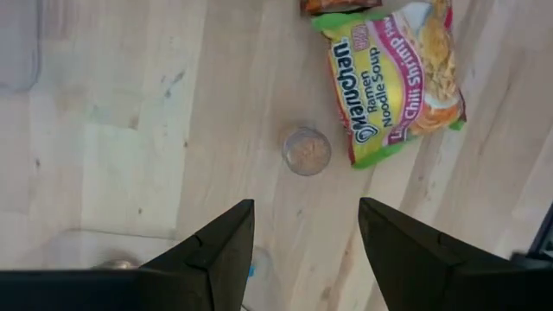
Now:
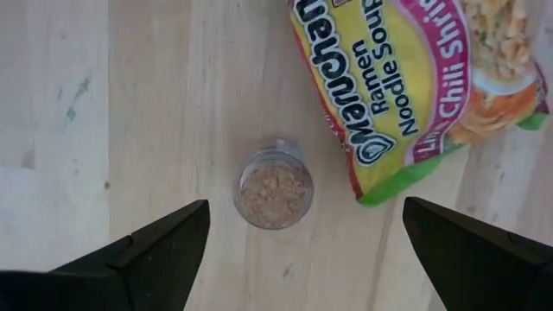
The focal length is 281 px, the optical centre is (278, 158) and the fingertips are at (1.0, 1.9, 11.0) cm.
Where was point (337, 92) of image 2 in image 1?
[348, 98]
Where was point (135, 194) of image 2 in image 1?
[204, 152]
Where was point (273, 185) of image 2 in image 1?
[311, 148]
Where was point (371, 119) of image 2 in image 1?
[366, 115]
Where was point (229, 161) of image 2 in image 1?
[271, 134]
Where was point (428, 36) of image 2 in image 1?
[402, 72]
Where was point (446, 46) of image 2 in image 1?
[411, 79]
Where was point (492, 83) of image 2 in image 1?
[435, 101]
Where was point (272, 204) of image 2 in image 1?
[309, 159]
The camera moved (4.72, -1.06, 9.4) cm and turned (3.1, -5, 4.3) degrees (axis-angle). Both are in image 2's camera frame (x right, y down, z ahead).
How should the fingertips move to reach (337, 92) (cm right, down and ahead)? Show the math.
Match in image 1: (348, 98)
Lens distortion: small
With the camera's turn undone = (348, 98) rotated by (-3.1, 5, -4.3) degrees = (370, 106)
Parallax in x = 370 - 337 = 33 px
Pixels from centre = 370 - 278 = 92 px
Depth = (focal length · move right - pixels from centre · move ahead) / parallax = (281 · 4.72 - 92 · 9.4) / 33 = (1326.32 - 864.8) / 33 = 461.52 / 33 = 14.0 cm
Right of the camera = (x - centre x) · depth / focal length = (337 - 278) · 14.0 / 281 = 2.9 cm
Down from the camera = (y - centre y) · depth / focal length = (92 - 158) · 14.0 / 281 = -3.3 cm
Offset = (right, down, depth) - fingertips = (2.9, -3.3, 14.0) - (1.0, 1.9, 11.0) = (1.9, -5.2, 3.0) cm
Would the fingertips close on that exact spot? no
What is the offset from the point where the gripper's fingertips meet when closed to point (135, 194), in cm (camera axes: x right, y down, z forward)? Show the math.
Match in image 1: (204, 152)
Lens distortion: small
With the camera's turn undone = (204, 152) rotated by (-3.1, 5, -4.3) degrees = (230, 172)
Parallax in x = 230 - 135 = 95 px
Pixels from centre = 230 - 278 = -48 px
Depth = (focal length · move right - pixels from centre · move ahead) / parallax = (281 · 4.72 - (-48) · 9.4) / 95 = (1326.32 - (-451.2)) / 95 = 1777.52 / 95 = 18.7 cm
Right of the camera = (x - centre x) · depth / focal length = (135 - 278) · 18.7 / 281 = -9.5 cm
Down from the camera = (y - centre y) · depth / focal length = (194 - 158) · 18.7 / 281 = 2.4 cm
Offset = (right, down, depth) - fingertips = (-9.5, 2.4, 18.7) - (1.0, 1.9, 11.0) = (-10.5, 0.5, 7.7) cm
Would the fingertips close on that exact spot? no
